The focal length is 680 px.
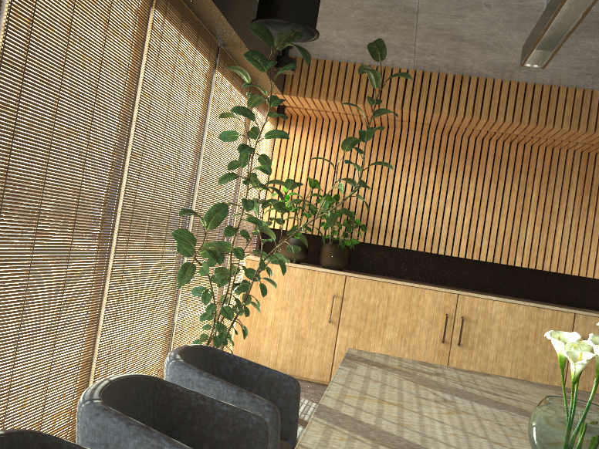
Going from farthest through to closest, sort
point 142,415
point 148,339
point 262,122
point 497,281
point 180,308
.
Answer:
point 497,281
point 262,122
point 180,308
point 148,339
point 142,415

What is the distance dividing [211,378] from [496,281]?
5.77m

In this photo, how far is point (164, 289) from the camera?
562 centimetres

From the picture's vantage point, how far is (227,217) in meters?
7.13

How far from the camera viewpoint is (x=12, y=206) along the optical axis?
10.0 feet

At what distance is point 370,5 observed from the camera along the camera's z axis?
544 centimetres

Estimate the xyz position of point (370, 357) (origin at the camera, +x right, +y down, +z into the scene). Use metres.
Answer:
(0.43, 0.81, 4.18)

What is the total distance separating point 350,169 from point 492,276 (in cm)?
213

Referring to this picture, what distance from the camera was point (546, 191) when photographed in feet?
26.8

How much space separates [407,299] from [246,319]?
1.82m

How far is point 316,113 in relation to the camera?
812cm

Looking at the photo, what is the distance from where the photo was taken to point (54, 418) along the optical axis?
12.4ft

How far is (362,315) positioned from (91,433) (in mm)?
5530

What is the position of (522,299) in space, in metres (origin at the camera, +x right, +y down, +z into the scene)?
(2.55, 0.86, 7.88)

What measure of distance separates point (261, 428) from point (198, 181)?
10.5 ft

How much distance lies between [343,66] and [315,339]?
301 cm

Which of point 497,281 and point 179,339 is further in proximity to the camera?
point 497,281

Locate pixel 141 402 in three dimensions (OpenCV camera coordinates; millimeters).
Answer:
(-638, 719, 2768)

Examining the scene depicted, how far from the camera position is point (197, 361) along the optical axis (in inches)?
141

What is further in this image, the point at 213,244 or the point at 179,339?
the point at 179,339

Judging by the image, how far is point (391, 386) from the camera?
11.1ft

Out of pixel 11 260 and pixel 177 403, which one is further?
pixel 11 260

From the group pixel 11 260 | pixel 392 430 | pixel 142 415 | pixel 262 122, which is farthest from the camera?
pixel 262 122
